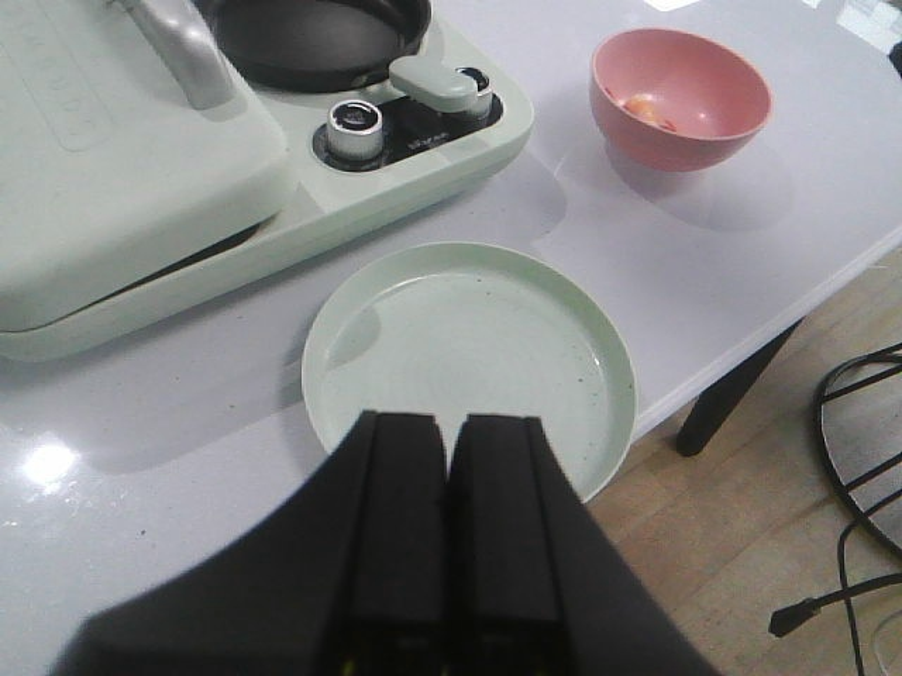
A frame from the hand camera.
the pink bowl physical width (meters) ... 0.14
